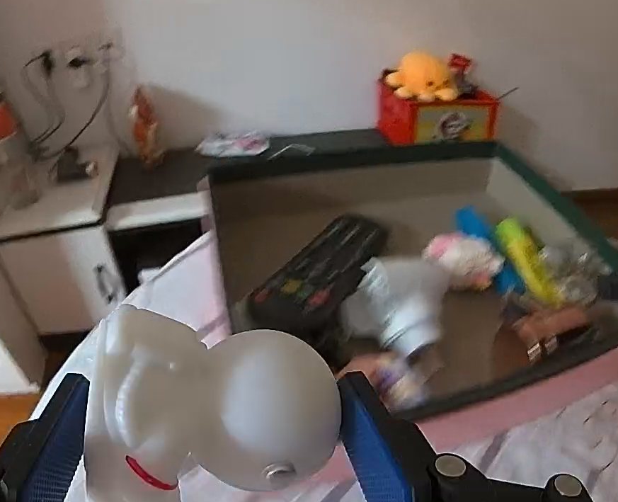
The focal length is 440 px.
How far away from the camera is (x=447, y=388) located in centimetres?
23.4

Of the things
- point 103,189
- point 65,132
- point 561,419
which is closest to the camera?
point 561,419

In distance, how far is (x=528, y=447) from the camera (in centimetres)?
20.5

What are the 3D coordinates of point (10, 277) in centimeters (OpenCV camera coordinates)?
(-72.9, 6.4, 89.5)

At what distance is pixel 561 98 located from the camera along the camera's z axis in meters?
1.441

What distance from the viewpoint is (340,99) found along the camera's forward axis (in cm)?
126.0

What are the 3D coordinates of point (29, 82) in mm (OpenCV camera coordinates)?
(-737, -480, 950)

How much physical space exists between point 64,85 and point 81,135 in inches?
6.47

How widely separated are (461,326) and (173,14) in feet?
3.514

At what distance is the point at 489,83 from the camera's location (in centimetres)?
134.1

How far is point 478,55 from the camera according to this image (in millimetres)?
1275

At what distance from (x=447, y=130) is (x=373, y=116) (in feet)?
0.847

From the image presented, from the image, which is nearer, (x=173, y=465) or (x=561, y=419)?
(x=173, y=465)

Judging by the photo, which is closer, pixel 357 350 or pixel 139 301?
pixel 357 350

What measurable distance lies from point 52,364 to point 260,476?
1209 millimetres

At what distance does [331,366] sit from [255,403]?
12.8cm

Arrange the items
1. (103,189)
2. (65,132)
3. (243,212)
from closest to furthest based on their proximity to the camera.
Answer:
(243,212) < (103,189) < (65,132)

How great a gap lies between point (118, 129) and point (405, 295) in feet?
3.716

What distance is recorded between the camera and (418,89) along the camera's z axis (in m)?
1.090

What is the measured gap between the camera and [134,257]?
98.8 centimetres

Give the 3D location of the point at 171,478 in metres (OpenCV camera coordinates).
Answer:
(-0.032, 0.058, 0.096)

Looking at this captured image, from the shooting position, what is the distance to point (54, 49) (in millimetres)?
934
